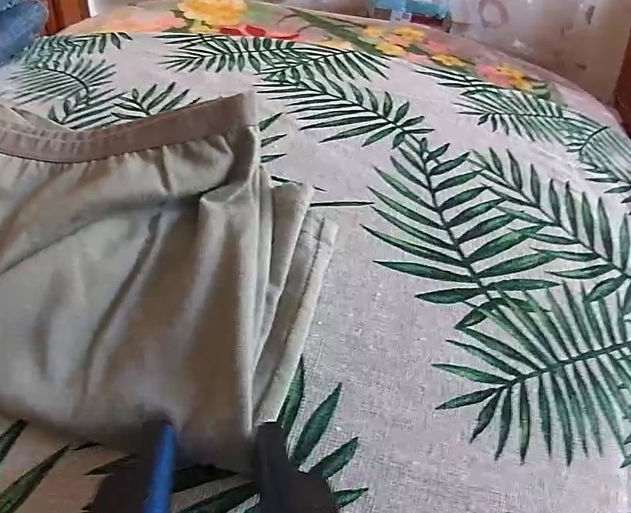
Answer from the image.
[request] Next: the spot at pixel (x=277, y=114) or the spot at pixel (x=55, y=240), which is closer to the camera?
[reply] the spot at pixel (x=55, y=240)
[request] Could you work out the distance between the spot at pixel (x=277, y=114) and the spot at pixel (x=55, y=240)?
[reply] around 14.2cm
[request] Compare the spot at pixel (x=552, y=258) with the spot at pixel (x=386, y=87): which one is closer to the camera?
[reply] the spot at pixel (x=552, y=258)
